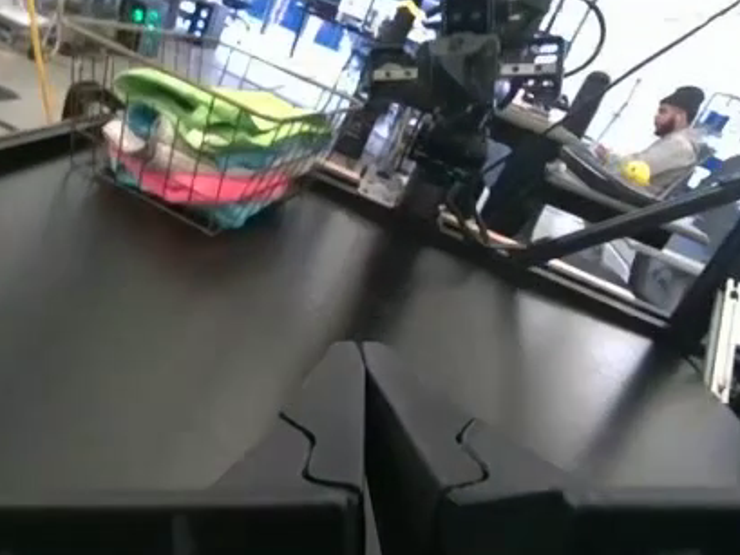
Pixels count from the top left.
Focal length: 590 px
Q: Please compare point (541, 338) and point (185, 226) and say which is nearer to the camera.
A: point (185, 226)
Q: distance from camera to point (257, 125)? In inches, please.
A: 19.7
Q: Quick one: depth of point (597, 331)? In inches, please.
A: 26.4
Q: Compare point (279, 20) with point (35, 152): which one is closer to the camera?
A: point (35, 152)
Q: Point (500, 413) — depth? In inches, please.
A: 16.9
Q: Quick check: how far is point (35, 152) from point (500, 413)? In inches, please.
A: 17.5
